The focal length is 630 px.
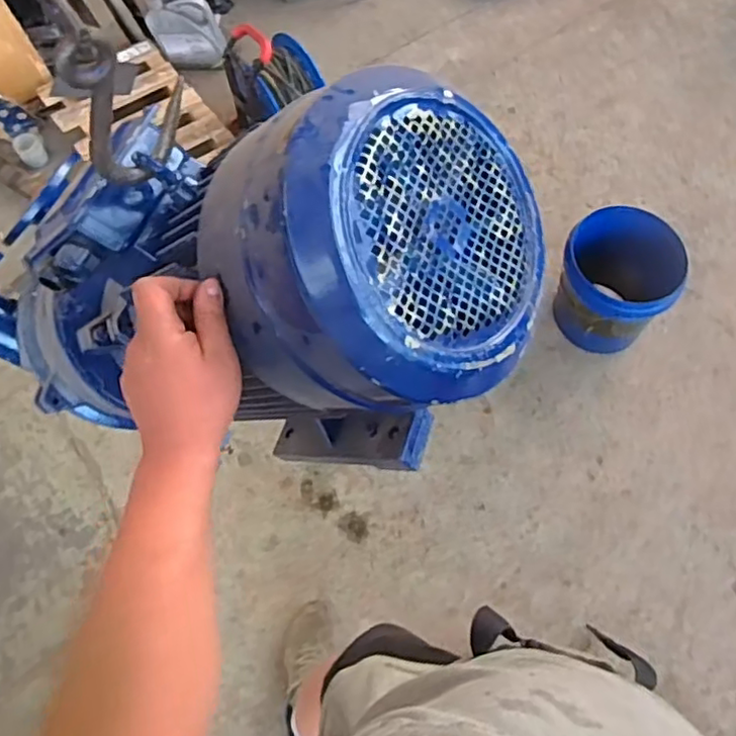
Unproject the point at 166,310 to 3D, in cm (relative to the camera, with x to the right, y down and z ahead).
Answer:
(-14.9, -4.7, 48.8)

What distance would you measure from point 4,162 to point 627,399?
2.155m

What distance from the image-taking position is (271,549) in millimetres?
1692

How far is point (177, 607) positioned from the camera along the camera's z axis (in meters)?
0.479

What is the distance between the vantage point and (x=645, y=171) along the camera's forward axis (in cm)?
198.5

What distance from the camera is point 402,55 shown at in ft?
7.665

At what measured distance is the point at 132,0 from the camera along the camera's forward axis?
7.448 ft

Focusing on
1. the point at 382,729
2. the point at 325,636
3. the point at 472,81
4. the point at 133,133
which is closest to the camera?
the point at 382,729

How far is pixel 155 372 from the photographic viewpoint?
0.484m

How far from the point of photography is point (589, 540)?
159.9 centimetres

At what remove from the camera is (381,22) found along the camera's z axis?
235.3 cm

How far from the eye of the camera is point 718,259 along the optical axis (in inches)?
72.75

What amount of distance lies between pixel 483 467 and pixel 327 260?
4.342 ft

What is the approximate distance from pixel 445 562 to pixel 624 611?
0.418 meters

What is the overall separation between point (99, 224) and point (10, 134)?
202.3 cm

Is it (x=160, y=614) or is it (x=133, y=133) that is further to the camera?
(x=133, y=133)

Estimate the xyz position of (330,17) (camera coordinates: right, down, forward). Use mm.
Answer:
(-158, -1456, 2430)

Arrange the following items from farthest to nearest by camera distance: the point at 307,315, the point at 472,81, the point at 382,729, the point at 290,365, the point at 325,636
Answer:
the point at 472,81, the point at 325,636, the point at 290,365, the point at 307,315, the point at 382,729

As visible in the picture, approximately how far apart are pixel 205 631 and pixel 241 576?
1.220m

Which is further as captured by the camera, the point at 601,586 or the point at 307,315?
the point at 601,586

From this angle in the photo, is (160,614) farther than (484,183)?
No

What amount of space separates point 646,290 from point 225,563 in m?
1.221

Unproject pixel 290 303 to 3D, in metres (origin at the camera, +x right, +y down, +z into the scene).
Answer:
(-0.055, -0.051, 0.470)
